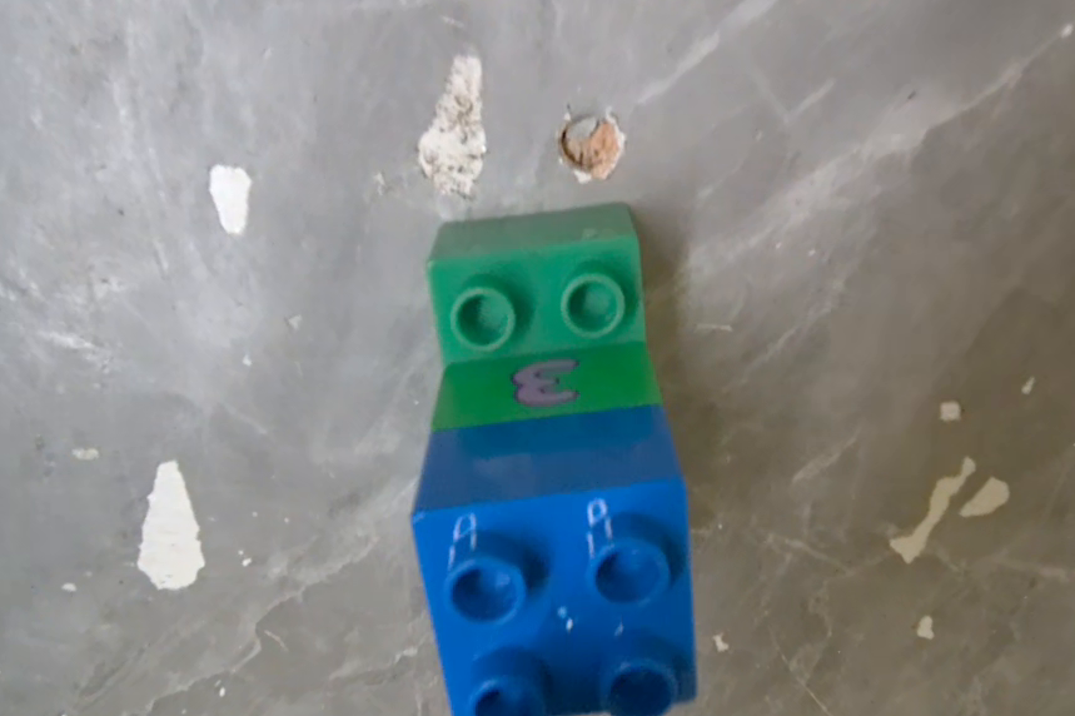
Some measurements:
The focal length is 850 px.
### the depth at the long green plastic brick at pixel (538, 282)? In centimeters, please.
12.6 centimetres

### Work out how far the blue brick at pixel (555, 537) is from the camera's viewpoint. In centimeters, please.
10.4 centimetres

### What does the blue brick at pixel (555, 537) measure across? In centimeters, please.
3.3 centimetres

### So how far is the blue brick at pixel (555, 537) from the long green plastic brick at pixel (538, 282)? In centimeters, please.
3.9 centimetres

